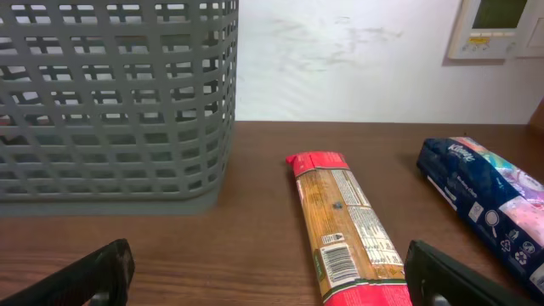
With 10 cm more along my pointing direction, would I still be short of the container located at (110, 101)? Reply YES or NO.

YES

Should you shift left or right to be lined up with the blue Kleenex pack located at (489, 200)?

right

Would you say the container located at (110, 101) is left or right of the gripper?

left

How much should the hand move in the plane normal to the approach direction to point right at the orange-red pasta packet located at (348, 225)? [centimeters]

8.4 cm to the right and 12.4 cm down

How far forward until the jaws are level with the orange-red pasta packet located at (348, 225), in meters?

0.166 m

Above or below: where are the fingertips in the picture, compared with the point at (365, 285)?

above

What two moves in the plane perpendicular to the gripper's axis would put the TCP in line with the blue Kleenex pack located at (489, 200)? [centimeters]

24.9 cm to the right and 10.7 cm down

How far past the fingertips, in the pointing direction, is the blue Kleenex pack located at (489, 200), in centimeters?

19.1 cm

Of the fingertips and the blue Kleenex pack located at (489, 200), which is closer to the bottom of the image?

the fingertips

